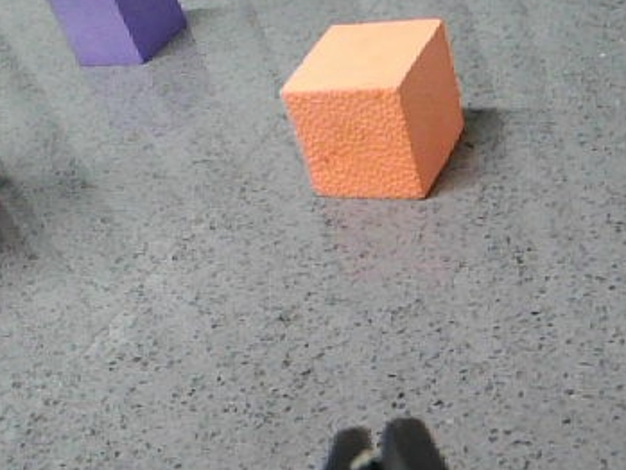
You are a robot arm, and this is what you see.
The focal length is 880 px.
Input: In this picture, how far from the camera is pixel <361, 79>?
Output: about 38 centimetres
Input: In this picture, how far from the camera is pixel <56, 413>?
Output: about 36 centimetres
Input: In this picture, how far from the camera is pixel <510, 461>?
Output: about 28 centimetres
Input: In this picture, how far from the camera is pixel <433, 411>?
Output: about 30 centimetres
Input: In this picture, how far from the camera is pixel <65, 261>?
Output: about 45 centimetres
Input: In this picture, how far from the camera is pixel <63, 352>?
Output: about 39 centimetres
